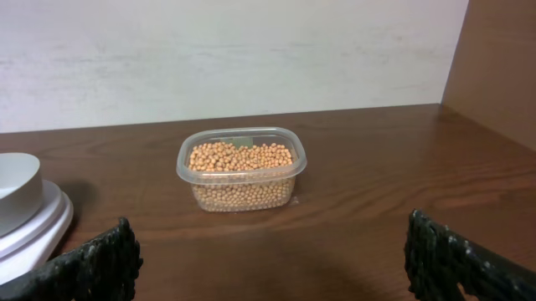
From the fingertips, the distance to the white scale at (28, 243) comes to 0.312m.
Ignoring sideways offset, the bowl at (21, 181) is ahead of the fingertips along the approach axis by 0.168m.
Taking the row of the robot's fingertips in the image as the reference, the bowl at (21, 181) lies above it.
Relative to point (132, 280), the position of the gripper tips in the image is higher.
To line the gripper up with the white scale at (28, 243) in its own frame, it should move 0.246m left and 0.134m down.
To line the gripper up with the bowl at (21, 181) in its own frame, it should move 0.256m left and 0.076m down.
